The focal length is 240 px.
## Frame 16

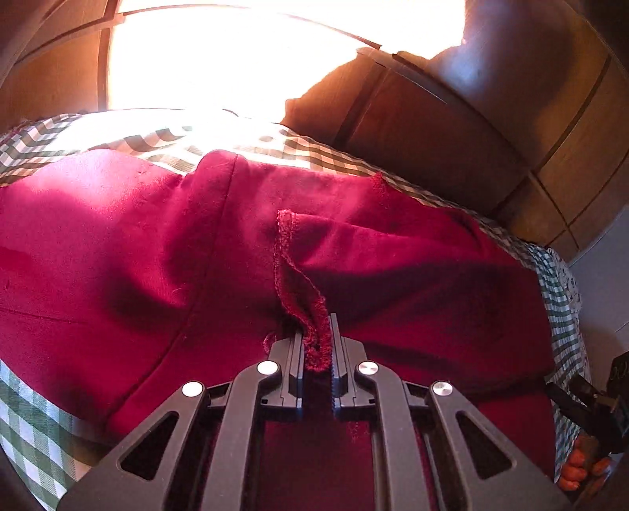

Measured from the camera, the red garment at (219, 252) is twelve centimetres away.
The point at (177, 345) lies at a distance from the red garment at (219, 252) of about five centimetres.
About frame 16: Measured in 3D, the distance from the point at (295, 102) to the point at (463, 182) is thirty-one centimetres.
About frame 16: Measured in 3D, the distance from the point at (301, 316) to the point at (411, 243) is nine centimetres.
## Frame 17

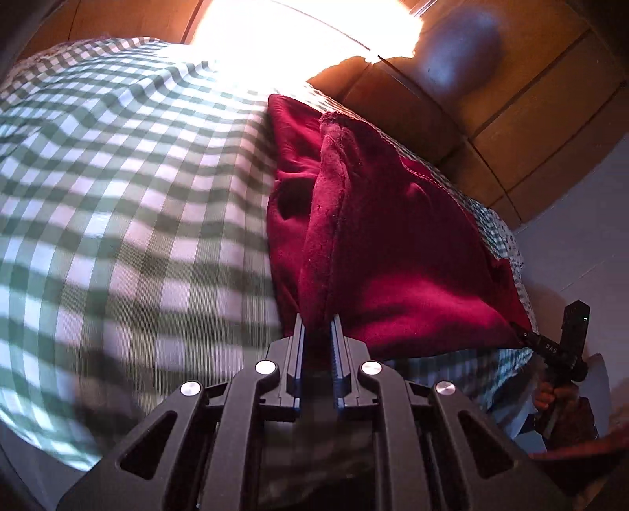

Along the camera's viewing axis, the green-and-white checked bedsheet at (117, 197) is eleven centimetres out.
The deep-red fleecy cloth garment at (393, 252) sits eighteen centimetres from the camera.
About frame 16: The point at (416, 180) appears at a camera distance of thirty-six centimetres.
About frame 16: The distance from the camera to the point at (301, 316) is eleven centimetres.
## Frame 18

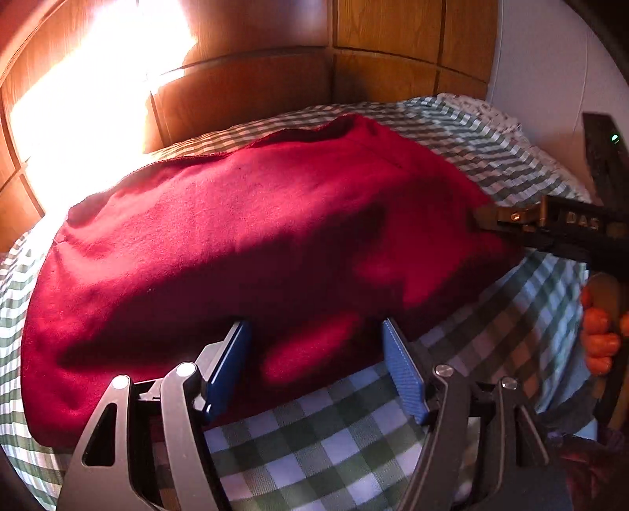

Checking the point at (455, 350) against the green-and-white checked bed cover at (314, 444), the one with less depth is the green-and-white checked bed cover at (314, 444).
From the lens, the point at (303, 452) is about ten centimetres away.
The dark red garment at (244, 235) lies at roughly twelve centimetres from the camera.
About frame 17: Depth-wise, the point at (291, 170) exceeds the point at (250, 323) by seven centimetres.
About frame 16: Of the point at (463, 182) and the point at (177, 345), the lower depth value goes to the point at (177, 345).
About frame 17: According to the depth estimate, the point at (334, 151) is fifteen centimetres from the camera.
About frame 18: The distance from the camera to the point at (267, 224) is thirteen centimetres.
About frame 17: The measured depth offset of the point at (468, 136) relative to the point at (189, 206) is forty-one centimetres.
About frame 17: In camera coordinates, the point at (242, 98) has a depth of twenty-four centimetres.
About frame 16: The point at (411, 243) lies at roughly fifteen centimetres from the camera.
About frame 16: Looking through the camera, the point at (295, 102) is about twenty-eight centimetres away.
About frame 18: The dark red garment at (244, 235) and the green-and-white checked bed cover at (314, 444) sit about twelve centimetres from each other.
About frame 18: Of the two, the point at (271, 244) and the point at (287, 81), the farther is the point at (287, 81).
